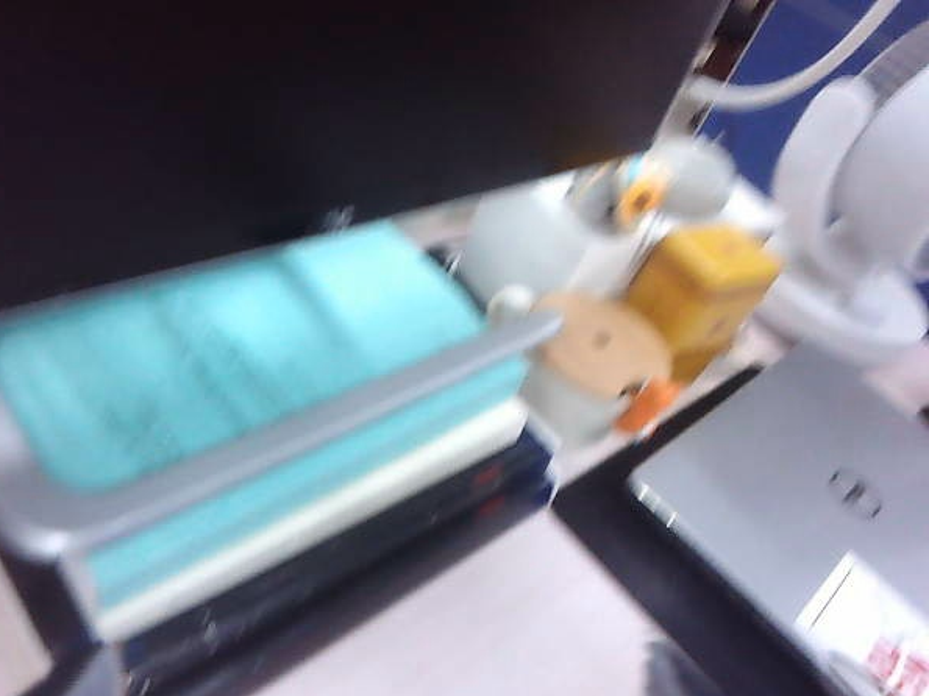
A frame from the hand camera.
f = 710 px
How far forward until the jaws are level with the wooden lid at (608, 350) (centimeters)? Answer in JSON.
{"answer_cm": 36.1}
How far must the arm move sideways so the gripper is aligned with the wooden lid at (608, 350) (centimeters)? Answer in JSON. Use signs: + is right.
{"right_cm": 11.7}
